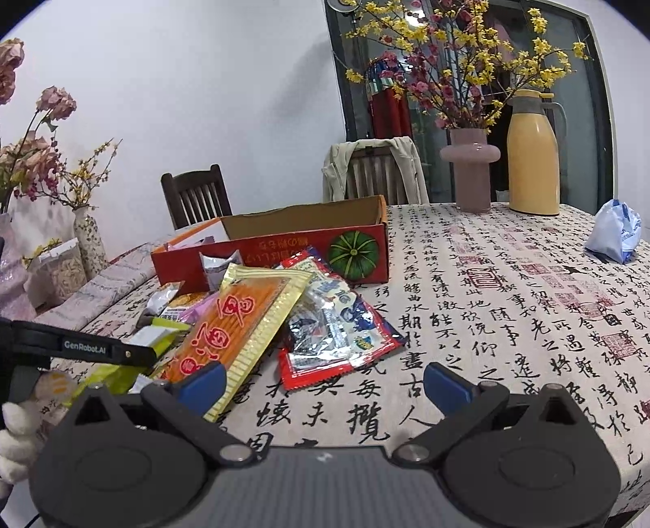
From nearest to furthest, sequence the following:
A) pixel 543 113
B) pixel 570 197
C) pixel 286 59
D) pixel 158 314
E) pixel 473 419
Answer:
pixel 473 419 < pixel 158 314 < pixel 543 113 < pixel 286 59 < pixel 570 197

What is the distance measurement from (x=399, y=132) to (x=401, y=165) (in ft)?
0.723

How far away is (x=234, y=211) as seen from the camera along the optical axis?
154.7cm

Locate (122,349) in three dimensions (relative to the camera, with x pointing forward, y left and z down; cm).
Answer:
(18.6, 15.3, 4.3)

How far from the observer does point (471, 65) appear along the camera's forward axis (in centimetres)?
47.5

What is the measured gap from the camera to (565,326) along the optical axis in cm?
21.2

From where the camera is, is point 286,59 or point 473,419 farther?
point 286,59

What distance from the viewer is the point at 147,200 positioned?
0.934 meters

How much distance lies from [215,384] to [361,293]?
0.239 meters

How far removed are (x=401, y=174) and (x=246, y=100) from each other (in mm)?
1179

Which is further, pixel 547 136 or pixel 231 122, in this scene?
pixel 231 122

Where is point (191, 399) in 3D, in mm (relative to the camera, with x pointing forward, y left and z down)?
(95, 48, 38)

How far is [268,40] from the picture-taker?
1584 millimetres

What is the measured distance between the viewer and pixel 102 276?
1.787 feet

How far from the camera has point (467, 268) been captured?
1.168 ft

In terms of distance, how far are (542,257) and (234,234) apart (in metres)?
0.560

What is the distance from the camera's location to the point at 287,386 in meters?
0.204

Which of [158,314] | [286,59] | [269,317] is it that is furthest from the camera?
[286,59]

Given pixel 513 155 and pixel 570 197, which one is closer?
pixel 513 155

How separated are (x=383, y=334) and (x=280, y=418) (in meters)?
0.110

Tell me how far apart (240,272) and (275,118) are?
1.985 meters

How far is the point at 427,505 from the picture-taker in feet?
0.133

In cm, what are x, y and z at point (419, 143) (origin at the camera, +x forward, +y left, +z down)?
(206.1, -72.1, -115.8)
